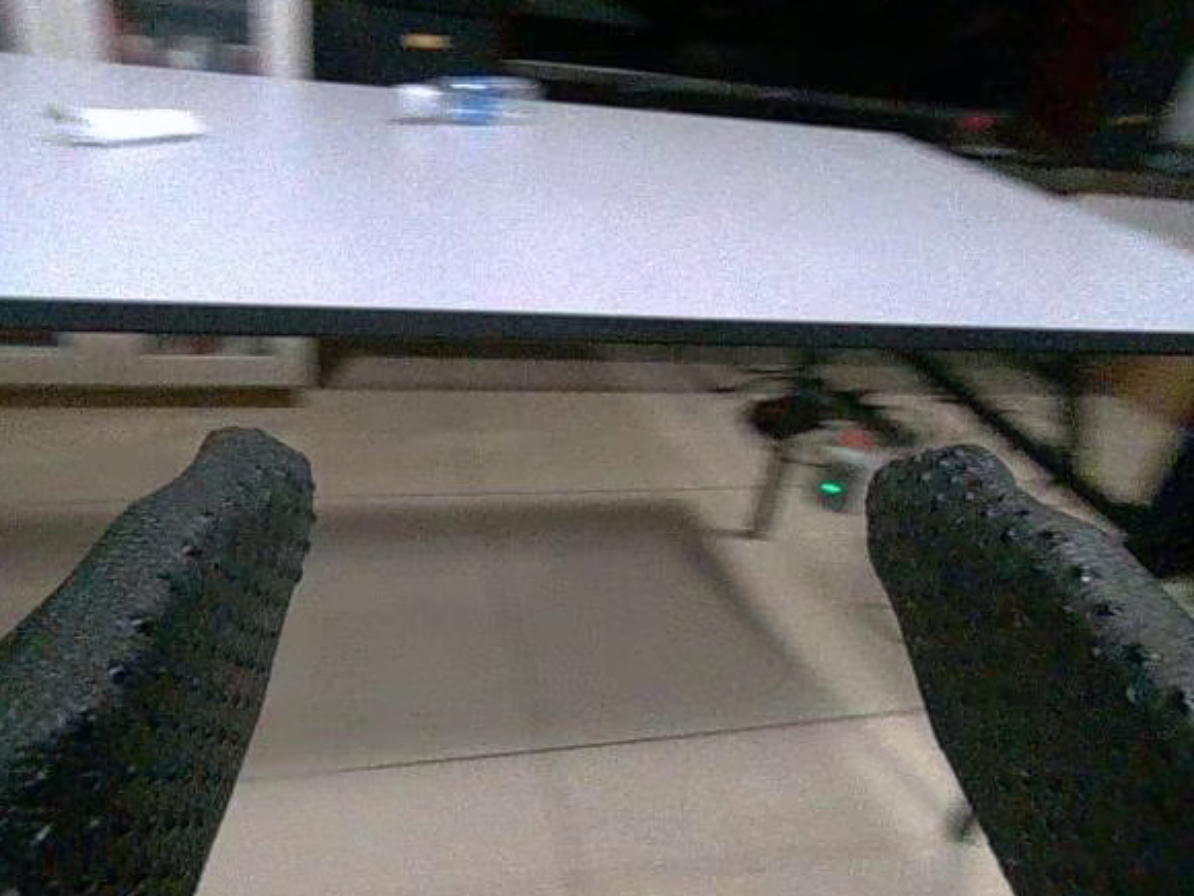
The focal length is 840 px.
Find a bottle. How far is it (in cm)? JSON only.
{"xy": [478, 99], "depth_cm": 87.9}
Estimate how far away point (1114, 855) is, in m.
0.068
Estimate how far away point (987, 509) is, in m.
0.082
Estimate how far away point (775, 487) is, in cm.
136.1
